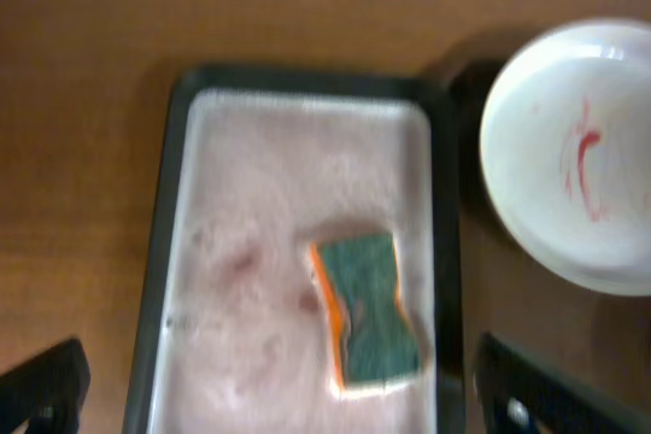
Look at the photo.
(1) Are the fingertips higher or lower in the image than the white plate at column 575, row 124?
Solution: lower
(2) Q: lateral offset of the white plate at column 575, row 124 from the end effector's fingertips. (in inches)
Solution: 8.5 in to the right
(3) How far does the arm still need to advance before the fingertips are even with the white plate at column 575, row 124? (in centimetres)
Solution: about 21.7 cm
